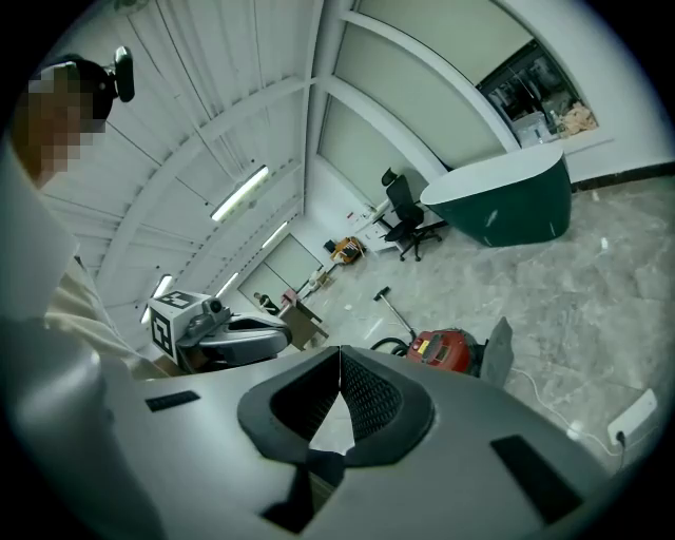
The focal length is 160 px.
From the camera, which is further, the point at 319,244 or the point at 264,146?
the point at 319,244

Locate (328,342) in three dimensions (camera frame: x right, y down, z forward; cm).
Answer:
(-13.9, 106.1, 225.4)

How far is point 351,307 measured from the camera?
8.503 feet

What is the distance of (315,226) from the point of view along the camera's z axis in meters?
5.626

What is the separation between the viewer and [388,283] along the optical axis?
87.89 inches

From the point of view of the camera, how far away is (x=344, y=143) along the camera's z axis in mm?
2387

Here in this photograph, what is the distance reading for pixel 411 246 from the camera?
2.302 meters

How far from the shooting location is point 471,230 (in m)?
1.117

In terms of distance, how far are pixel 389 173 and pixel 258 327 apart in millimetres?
2522

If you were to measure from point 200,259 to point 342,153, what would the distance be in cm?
359.2

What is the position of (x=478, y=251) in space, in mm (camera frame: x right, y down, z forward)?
(1311, -182, 1203)

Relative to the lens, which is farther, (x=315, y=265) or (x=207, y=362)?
(x=315, y=265)

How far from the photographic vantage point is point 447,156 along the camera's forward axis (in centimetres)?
144.4

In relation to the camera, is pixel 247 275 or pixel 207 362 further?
pixel 247 275

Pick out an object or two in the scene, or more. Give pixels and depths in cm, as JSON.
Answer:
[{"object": "vacuum cleaner", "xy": [444, 347], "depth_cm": 49.7}]

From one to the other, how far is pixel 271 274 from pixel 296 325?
377.3cm

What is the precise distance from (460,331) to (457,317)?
22.36 inches

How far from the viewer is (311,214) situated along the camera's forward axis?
5.575 metres
